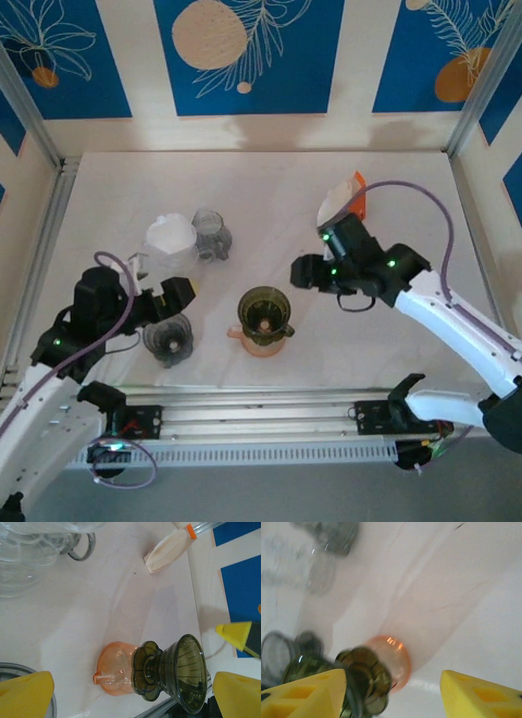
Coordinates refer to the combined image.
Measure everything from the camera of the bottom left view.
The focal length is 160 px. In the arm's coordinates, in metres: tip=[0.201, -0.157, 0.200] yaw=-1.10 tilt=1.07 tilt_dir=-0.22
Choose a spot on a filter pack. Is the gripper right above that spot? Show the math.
Filter pack: at (167, 550)
Going straight down, the gripper lands at: (27, 674)
Gap right in the image: about 0.283 m
Gap up in the image: about 0.329 m
Image right, in the arm's axes = (cos(yaw), sin(yaw)) = (cos(-1.10), sin(-1.10)) = (0.454, -0.891)
Image up, in the arm's axes = (-sin(yaw), cos(yaw)) = (0.891, 0.454)
Move = gap right * image right + gap up * image up = 0.283 * (0.454, -0.891) + 0.329 * (0.891, 0.454) = (0.422, -0.103) m
Target = tip + move = (0.201, -0.157) + (0.422, -0.103) = (0.623, -0.260) m
Length of the move = sqrt(0.422^2 + (-0.103)^2) = 0.434 m
Lined up (within 0.02 m)? 0.434 >= 0.02, so no
